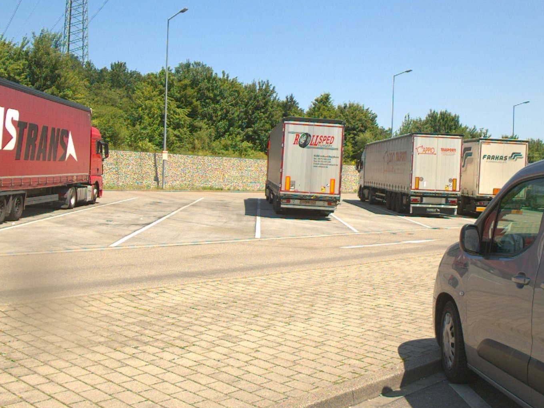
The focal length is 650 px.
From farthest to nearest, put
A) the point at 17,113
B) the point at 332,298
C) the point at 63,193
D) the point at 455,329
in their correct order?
the point at 63,193 → the point at 17,113 → the point at 332,298 → the point at 455,329

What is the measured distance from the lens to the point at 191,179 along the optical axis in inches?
1991

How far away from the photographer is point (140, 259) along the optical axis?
12.9m

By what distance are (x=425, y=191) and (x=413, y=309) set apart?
82.7 feet

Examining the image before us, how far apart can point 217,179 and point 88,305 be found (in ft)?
149

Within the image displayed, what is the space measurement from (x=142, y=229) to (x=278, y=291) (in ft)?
38.7

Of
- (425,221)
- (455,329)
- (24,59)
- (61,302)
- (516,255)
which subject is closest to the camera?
(516,255)

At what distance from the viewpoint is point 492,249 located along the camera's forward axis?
183 inches

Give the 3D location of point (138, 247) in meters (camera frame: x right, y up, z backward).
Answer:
(-3.19, -1.00, -15.45)

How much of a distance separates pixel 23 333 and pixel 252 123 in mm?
55396

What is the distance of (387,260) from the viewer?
1206 cm

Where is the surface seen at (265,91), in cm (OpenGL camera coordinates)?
(-63, 1027, -6142)

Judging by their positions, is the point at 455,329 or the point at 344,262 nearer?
the point at 455,329

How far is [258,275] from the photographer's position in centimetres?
965

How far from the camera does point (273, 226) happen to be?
2281cm

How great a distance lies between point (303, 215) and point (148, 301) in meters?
21.7

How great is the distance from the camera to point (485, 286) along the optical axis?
4.63m

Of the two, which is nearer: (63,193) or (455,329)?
(455,329)

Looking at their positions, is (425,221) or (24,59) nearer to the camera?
(425,221)

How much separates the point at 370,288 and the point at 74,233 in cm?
1106

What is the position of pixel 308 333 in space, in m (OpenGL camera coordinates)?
(0.36, -1.19, -6.31)

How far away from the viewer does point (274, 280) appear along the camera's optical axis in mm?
9315

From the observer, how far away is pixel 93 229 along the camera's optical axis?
62.7 feet
